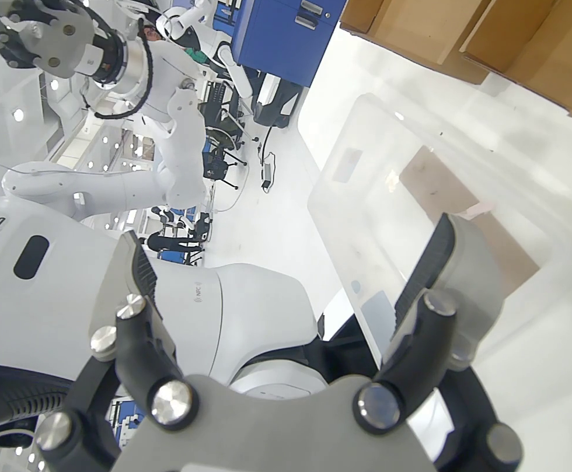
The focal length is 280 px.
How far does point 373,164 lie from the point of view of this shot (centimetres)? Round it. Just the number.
46
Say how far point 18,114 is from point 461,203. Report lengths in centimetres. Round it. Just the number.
512
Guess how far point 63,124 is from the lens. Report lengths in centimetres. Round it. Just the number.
426
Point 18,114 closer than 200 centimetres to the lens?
no
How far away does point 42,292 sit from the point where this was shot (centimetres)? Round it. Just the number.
32
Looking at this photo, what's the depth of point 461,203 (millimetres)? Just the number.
325
